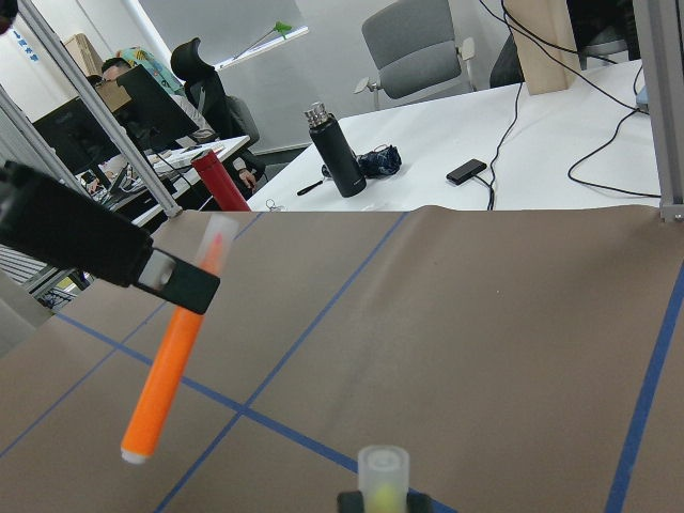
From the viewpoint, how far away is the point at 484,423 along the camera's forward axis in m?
0.44

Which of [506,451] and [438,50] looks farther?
[438,50]

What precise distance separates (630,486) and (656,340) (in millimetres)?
138

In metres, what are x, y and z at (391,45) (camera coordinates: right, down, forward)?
(0.247, -1.050, 2.472)

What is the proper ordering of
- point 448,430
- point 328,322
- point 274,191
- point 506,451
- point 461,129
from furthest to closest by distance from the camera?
point 274,191, point 461,129, point 328,322, point 448,430, point 506,451

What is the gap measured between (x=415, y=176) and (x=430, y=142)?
163 millimetres

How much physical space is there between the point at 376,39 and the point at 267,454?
2.34 metres

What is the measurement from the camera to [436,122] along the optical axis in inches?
52.44

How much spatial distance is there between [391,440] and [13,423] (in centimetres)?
72.5

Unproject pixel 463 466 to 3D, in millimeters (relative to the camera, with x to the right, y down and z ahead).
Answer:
(103, 180, 418)

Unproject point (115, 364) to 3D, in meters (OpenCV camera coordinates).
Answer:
(-0.385, 0.188, 0.838)

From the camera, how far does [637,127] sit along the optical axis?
0.89m

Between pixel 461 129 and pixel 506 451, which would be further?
pixel 461 129

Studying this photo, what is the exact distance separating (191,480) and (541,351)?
39.9 cm

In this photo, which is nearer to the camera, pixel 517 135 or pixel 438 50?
pixel 517 135

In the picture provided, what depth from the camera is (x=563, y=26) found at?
1.09m

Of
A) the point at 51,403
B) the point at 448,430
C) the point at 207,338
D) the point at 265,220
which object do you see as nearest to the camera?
the point at 448,430

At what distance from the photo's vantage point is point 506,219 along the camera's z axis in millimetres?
663

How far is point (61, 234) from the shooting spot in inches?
7.65

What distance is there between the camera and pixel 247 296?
81.9cm

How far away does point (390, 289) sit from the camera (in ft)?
2.16

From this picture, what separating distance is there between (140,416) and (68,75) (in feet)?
3.78

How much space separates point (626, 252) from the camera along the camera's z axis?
52.0cm
